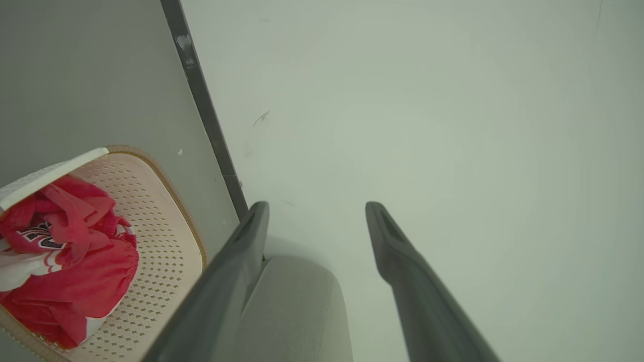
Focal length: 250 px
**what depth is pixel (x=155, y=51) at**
50.8 centimetres

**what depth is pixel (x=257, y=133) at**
64.0 centimetres

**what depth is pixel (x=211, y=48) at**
55.3 centimetres

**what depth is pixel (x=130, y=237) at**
40.8 centimetres

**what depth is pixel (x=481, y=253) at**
66.0 centimetres

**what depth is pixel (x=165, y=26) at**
53.1 centimetres

